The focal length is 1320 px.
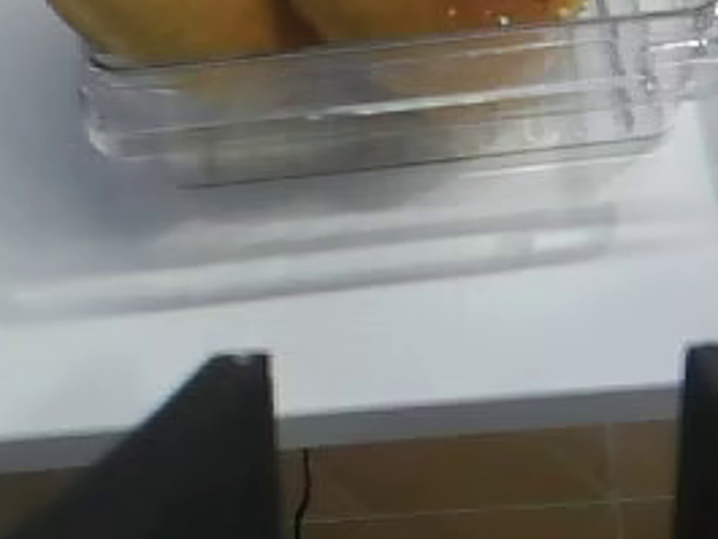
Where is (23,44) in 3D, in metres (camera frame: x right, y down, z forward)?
(-0.086, -0.058, 0.346)

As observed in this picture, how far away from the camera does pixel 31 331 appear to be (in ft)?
0.984

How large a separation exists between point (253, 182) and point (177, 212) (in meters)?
0.019

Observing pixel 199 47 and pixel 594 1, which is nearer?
pixel 199 47

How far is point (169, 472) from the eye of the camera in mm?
95

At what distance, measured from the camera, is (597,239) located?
0.301m

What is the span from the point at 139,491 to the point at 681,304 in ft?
0.708

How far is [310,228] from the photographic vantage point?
1.011ft

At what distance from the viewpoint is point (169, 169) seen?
302 mm

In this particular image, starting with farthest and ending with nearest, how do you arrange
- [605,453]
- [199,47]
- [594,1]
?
[605,453]
[594,1]
[199,47]

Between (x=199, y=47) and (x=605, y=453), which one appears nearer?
(x=199, y=47)

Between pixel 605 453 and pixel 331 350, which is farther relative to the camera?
pixel 605 453

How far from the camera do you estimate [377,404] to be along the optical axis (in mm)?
282

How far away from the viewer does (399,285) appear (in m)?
0.298

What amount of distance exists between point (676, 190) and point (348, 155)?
0.077 meters

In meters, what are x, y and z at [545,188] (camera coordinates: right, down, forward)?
(0.044, -0.019, 0.308)

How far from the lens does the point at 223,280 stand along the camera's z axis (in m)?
0.302

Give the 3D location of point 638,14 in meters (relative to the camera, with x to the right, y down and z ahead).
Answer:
(0.059, -0.054, 0.277)

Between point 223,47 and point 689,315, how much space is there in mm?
116

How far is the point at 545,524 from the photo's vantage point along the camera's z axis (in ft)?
3.538

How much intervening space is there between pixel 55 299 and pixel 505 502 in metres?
0.831

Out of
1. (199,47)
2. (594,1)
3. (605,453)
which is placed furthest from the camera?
(605,453)

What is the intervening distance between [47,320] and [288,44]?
0.081 m
